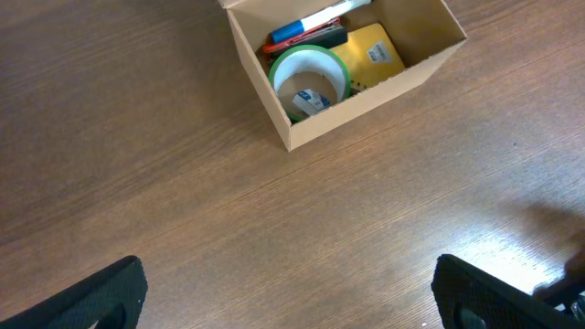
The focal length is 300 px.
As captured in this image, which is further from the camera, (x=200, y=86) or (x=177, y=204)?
(x=200, y=86)

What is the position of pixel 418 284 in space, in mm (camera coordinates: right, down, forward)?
(144, 137, 339)

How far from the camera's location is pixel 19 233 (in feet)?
1.12

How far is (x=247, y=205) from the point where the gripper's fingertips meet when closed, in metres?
0.26

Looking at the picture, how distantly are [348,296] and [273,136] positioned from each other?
206 millimetres

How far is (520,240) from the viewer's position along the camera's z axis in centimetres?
34.8

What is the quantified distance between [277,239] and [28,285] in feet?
0.94

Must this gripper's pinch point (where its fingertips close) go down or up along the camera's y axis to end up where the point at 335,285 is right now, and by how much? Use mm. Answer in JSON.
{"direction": "down", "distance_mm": 104}

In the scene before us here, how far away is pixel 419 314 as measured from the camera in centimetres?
33.5

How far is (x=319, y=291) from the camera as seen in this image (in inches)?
13.27

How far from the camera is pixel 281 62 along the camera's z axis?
0.33 meters

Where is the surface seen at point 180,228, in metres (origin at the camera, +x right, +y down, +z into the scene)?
(-0.131, 0.074, 0.345)

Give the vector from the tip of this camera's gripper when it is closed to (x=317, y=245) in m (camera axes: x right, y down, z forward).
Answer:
(0.030, 0.059, 0.249)

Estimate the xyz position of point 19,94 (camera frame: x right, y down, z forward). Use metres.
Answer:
(-0.343, -0.089, 0.368)

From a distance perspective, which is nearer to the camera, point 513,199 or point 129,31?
point 513,199

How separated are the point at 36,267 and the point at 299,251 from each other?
30.2cm

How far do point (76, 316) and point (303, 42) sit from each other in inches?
13.50

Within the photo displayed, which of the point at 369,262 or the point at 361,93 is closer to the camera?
the point at 361,93

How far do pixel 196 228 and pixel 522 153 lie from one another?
407 mm

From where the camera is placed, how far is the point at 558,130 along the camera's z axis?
0.37 metres

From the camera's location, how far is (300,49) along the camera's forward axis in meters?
0.33

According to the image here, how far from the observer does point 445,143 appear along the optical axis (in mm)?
365

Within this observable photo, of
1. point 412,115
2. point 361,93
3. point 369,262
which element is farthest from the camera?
point 412,115

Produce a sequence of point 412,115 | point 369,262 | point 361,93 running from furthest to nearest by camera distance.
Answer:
point 412,115, point 369,262, point 361,93

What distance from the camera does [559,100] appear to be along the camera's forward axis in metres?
0.38

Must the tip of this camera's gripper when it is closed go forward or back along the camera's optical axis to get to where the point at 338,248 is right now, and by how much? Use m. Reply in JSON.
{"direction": "forward", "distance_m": 0.249}

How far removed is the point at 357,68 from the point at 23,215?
1.418ft
